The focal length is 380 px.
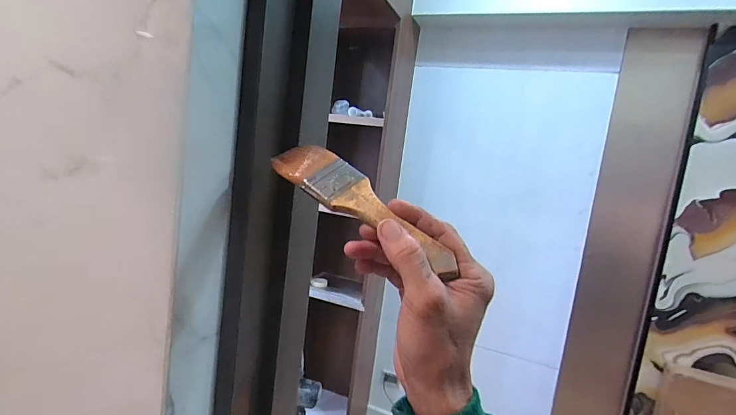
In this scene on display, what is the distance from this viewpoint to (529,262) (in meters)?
2.331

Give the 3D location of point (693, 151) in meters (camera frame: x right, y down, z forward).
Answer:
(1.592, -0.275, 1.862)

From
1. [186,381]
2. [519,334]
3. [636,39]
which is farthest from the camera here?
[519,334]

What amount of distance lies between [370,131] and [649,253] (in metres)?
1.648

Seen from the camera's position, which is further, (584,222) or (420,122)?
(420,122)

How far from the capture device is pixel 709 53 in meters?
1.612

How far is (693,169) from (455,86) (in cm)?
130.3

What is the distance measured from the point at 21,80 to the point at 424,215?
1.239ft

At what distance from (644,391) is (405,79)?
2.185m

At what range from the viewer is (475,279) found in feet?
0.869

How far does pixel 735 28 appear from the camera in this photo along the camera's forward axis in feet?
4.777

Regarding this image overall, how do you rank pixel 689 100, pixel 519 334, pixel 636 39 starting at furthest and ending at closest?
pixel 519 334
pixel 636 39
pixel 689 100

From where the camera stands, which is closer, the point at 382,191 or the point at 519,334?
the point at 382,191

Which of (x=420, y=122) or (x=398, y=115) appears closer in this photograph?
(x=398, y=115)

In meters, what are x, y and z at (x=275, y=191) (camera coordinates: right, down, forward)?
(-0.088, -0.015, 0.361)

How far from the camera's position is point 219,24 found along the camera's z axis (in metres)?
0.287

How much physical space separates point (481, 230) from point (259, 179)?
2.377 meters

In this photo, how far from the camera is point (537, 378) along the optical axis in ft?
7.736

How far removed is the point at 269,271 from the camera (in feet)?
1.227

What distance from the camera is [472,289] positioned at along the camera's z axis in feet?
0.857

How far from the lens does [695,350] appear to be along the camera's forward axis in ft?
6.823

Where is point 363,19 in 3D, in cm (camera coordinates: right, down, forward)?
(-2.7, -100.3, 203.1)

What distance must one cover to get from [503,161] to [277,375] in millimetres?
2214
